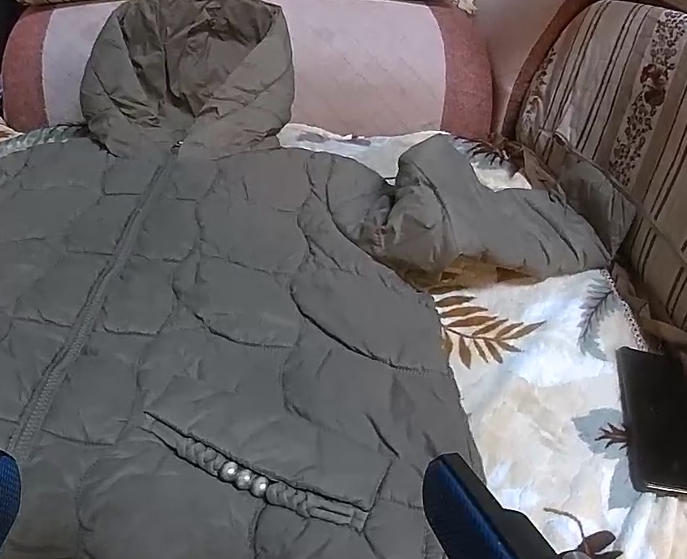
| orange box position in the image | Not in view |
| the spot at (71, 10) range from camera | 634 mm |
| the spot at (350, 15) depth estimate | 719 mm |
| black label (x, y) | Black label not found |
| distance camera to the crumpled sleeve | 426 mm |
